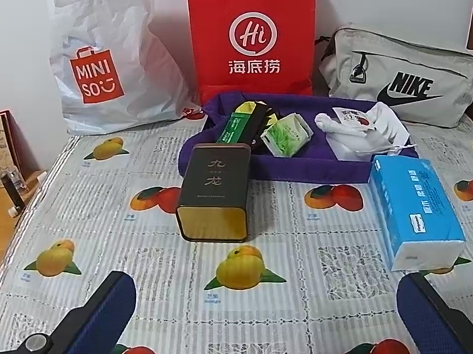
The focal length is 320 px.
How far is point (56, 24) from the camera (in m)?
0.388
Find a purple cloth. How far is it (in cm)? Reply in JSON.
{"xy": [316, 164], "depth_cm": 44.6}
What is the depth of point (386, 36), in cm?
55.7
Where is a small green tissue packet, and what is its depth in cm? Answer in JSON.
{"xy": [290, 132], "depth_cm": 49.0}
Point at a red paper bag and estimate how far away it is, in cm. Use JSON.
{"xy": [252, 19], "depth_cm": 51.2}
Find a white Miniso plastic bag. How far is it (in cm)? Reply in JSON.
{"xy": [117, 78], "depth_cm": 46.9}
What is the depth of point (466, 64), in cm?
56.2
